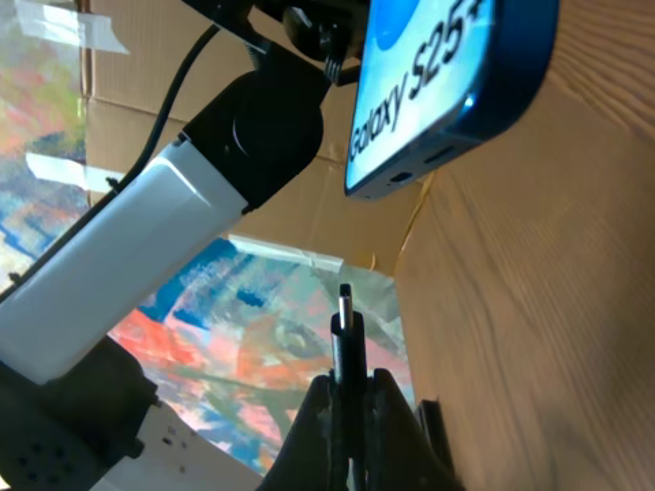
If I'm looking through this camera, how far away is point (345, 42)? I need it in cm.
19.2
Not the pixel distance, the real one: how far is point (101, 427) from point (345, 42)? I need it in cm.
28.4
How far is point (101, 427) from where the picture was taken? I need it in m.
0.298
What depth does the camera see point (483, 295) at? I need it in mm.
516
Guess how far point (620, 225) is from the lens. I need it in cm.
33.3
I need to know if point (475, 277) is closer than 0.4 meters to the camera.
Nope
